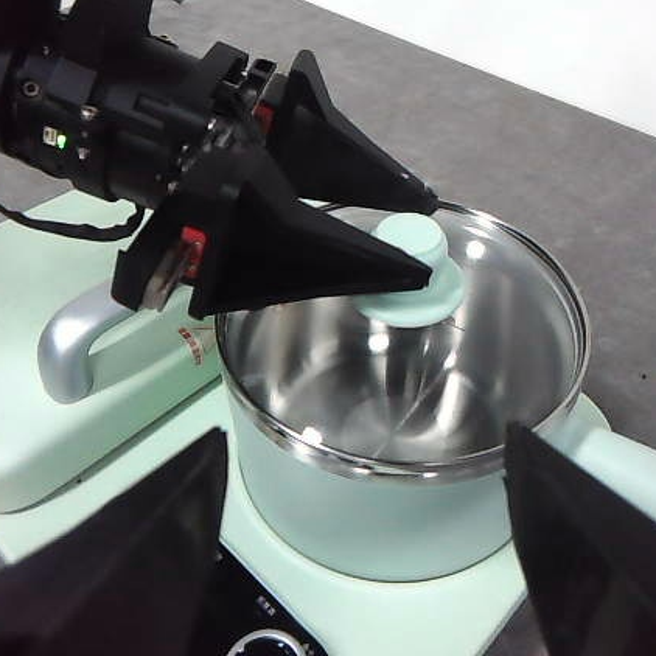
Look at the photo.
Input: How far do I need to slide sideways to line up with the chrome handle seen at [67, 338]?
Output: Close to 0.134m left.
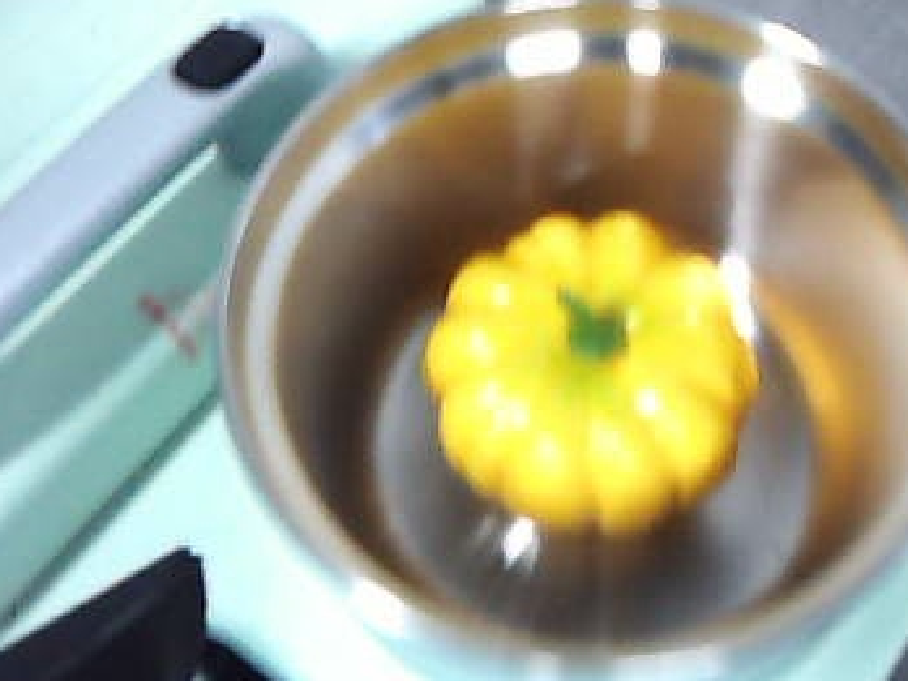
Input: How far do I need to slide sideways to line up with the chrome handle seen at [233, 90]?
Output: Close to 0.085m left.
